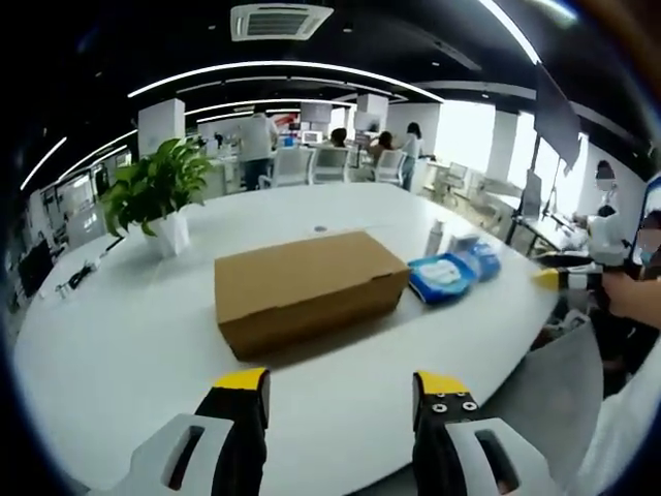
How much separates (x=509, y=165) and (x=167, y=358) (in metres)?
5.128

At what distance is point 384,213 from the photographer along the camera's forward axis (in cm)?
82.4

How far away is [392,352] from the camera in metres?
0.320

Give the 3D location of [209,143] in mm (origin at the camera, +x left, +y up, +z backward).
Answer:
(3238, 3145, -3934)

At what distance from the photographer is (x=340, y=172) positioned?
2.613m

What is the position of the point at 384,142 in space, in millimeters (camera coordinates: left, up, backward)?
(-611, 1834, -2665)

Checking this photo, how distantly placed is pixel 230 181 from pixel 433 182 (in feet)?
13.236

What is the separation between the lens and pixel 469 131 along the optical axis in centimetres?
348.1

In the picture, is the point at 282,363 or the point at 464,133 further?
the point at 464,133

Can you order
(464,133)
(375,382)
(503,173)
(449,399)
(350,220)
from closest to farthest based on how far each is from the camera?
(449,399)
(375,382)
(350,220)
(503,173)
(464,133)

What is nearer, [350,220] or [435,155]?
[350,220]

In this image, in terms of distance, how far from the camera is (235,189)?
298.4 centimetres

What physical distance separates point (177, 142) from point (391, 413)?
2.332ft

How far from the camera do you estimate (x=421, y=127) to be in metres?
4.414

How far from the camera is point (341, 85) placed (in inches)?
165.66

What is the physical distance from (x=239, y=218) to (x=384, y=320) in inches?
24.90

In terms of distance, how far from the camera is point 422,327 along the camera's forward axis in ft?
1.202

